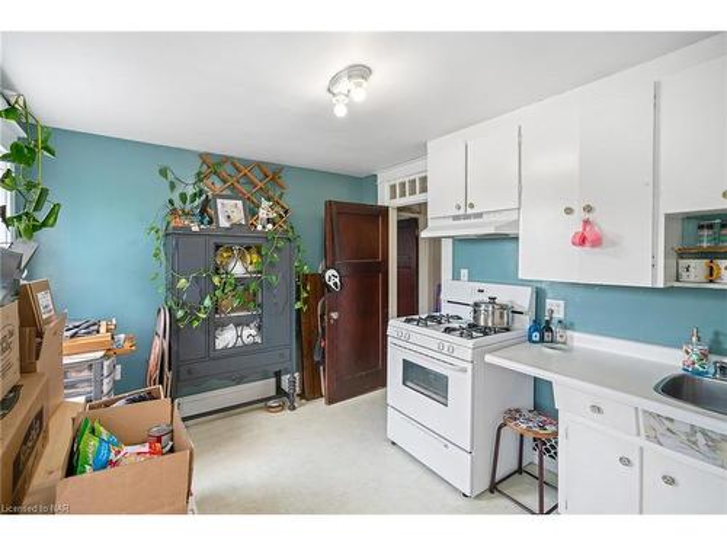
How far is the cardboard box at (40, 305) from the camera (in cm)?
123.6
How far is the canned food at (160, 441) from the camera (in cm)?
119.1
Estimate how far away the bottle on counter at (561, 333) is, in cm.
210.2
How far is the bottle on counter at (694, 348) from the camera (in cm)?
153.5
